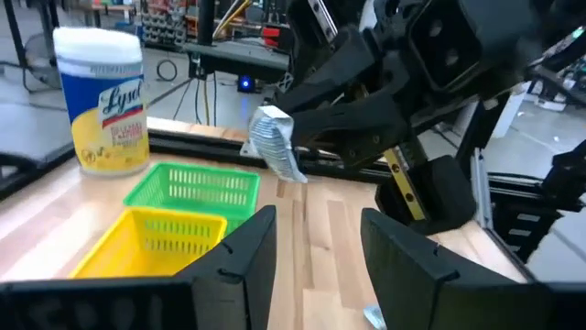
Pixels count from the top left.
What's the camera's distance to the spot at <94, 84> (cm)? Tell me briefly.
About 40.9 cm from the camera.
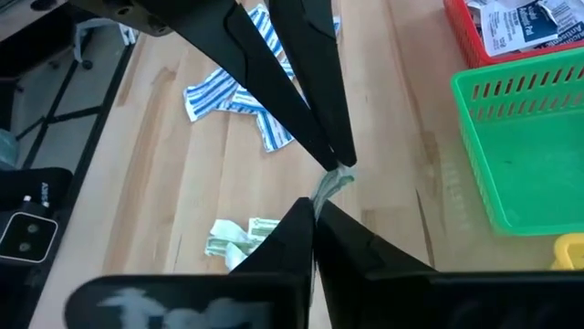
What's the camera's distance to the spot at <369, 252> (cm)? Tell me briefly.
About 6.5 cm from the camera.
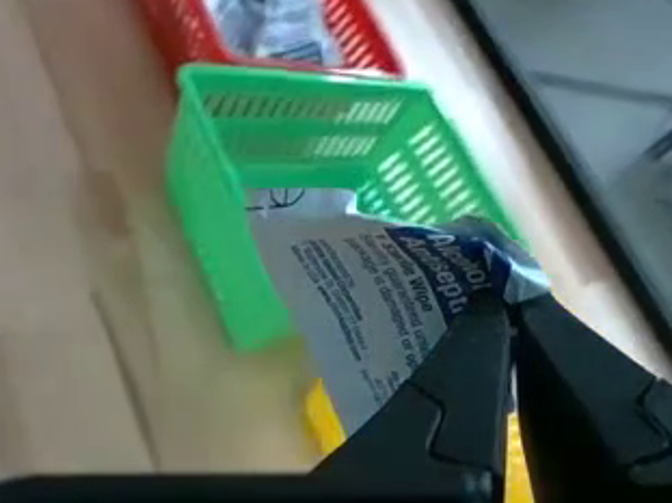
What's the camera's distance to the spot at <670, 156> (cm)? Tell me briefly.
About 307.9 cm from the camera.
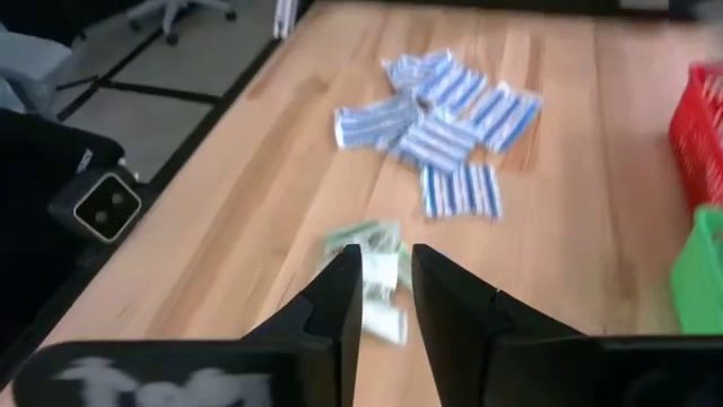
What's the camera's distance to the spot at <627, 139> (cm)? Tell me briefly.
About 32.7 cm from the camera.
